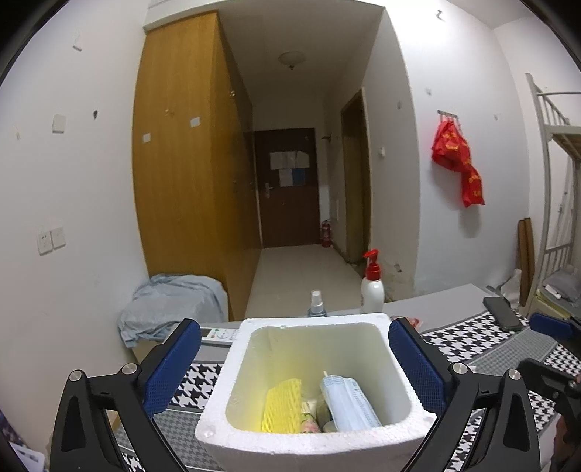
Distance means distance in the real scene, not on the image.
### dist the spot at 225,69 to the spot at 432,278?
232 centimeters

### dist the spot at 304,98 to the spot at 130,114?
311 centimeters

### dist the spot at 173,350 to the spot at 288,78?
338 centimeters

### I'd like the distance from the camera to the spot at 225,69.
149 centimeters

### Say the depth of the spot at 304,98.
345 centimeters

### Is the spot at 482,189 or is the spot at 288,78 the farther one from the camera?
The spot at 288,78

